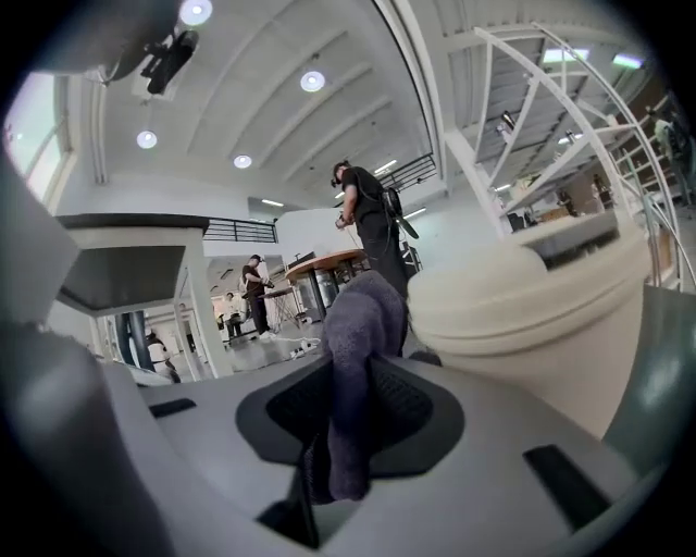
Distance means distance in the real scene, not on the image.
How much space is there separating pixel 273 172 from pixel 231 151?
1880 millimetres

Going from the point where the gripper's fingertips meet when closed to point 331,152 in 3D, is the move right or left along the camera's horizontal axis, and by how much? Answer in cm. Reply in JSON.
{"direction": "left", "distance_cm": 69.7}

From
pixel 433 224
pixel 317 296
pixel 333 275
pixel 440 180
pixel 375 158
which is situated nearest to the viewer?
pixel 317 296

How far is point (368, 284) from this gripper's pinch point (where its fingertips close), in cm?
5.2

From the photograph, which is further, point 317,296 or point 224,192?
point 224,192

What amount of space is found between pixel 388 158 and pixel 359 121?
8.215 feet

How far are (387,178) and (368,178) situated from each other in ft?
15.678

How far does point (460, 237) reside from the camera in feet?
15.499

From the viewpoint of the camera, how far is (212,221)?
13.667 ft

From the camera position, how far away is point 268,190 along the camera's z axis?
5.957 metres

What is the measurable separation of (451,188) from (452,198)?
601 millimetres

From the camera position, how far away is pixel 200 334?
1.185 ft

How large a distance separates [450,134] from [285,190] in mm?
6625

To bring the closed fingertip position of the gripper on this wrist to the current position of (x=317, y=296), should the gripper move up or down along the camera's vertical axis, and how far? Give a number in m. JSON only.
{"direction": "down", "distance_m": 0.183}

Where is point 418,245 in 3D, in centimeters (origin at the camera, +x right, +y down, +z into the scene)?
(245.2, -99.9, 551.7)

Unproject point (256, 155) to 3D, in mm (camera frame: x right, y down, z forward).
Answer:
(-3316, -4230, 4629)

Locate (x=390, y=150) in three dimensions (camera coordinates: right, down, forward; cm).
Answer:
(180.5, -529.3, 598.0)

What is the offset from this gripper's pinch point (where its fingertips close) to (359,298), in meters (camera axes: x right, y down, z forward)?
(0.015, -0.035, 0.012)

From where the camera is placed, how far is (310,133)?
4508 millimetres

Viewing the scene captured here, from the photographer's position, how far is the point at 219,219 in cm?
429.1

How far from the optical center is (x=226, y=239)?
4435 mm

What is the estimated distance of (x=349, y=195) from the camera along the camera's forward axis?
4.338 ft

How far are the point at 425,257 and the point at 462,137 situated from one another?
4.021 metres

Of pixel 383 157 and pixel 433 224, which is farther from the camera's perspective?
pixel 383 157

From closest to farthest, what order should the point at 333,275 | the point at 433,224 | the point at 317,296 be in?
the point at 317,296 → the point at 333,275 → the point at 433,224

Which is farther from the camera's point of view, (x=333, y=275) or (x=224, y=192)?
(x=224, y=192)

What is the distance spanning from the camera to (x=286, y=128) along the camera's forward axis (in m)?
4.078
